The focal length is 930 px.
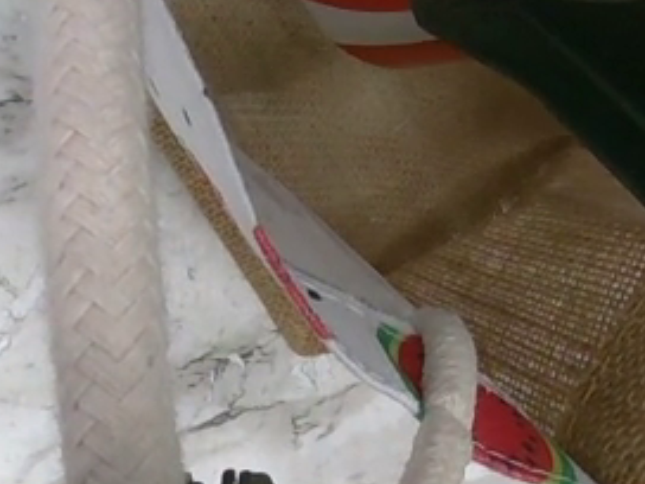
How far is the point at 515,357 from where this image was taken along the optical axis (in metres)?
0.224

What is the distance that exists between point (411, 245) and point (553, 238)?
0.244ft

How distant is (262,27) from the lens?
0.925ft

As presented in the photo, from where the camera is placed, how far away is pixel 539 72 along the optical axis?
180 millimetres

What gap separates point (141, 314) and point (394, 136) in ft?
0.807

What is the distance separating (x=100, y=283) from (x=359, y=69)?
0.238 metres

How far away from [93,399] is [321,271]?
0.111 meters

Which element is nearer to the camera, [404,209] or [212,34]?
[212,34]

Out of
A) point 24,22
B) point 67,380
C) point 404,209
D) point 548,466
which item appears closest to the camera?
point 67,380

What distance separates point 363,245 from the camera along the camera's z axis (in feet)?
1.022

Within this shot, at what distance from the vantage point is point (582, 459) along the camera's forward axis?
193 millimetres

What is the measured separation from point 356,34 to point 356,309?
93 millimetres

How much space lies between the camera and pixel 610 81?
0.552 feet

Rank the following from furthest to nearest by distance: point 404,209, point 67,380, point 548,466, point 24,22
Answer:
point 404,209 > point 24,22 > point 548,466 > point 67,380

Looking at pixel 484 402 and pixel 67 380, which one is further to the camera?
pixel 484 402

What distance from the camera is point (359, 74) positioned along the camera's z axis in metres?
0.297

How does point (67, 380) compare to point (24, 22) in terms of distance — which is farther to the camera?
point (24, 22)

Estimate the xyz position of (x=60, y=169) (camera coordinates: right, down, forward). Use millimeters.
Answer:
(-20, -5, 70)

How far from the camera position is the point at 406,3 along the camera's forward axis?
0.215m

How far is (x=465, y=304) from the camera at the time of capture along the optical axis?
10.09 inches

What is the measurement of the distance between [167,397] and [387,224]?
24.8 centimetres

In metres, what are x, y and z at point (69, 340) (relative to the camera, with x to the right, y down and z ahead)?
(-0.018, 0.007, 0.066)

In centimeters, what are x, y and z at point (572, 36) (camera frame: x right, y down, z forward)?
(4.3, -3.4, 16.9)
